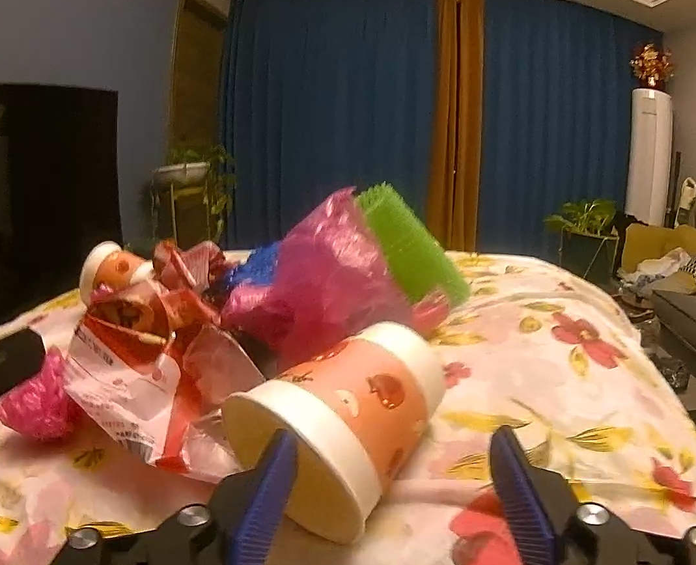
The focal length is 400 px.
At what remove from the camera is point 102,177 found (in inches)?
58.72

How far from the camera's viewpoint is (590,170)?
2692 millimetres

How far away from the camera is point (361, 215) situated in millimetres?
219

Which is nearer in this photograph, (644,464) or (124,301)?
(644,464)

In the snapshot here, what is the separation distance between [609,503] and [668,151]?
3361 mm

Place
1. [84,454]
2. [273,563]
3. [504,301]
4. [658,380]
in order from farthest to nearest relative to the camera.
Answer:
[504,301]
[658,380]
[84,454]
[273,563]

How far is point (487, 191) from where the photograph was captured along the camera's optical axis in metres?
2.885

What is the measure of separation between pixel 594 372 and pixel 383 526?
0.561 ft

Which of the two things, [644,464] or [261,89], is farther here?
[261,89]

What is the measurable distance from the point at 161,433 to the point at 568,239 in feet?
3.808

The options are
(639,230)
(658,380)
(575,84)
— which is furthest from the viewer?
(575,84)

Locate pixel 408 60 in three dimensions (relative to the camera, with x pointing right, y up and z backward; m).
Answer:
(0.409, 1.714, -2.726)

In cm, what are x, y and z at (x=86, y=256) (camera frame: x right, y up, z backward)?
(-111.8, 15.1, -145.4)

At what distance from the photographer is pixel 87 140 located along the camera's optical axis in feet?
4.411

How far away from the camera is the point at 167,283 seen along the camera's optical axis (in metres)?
0.317

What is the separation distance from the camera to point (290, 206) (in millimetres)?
3129

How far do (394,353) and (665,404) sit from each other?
0.636 feet

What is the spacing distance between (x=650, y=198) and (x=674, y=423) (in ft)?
10.215

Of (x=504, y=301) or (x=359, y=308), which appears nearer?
(x=359, y=308)

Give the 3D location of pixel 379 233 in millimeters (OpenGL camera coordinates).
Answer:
(21, 32, -263)

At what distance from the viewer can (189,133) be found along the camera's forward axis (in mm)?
2581

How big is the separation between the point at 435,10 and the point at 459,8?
0.628 feet

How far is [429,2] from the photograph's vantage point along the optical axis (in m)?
2.572
